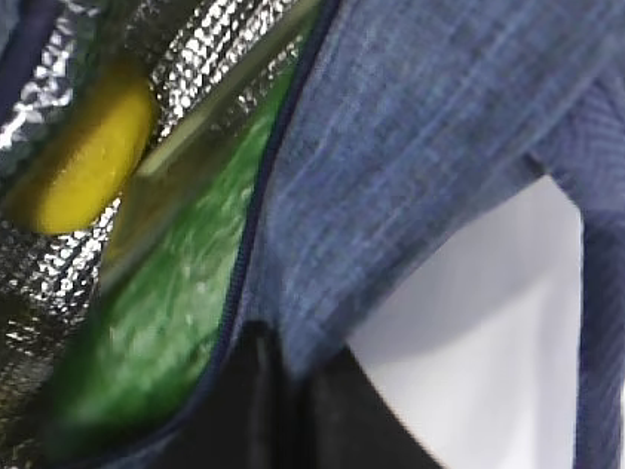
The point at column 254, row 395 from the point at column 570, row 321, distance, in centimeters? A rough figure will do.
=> Roughly 17 cm.
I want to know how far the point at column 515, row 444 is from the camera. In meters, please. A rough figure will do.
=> 0.23 m or so.
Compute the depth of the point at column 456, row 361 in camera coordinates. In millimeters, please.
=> I'd say 248 mm.
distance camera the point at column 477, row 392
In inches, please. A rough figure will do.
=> 10 in.
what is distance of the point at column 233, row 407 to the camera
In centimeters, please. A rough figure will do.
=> Estimated at 9 cm.
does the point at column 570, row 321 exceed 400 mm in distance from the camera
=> no
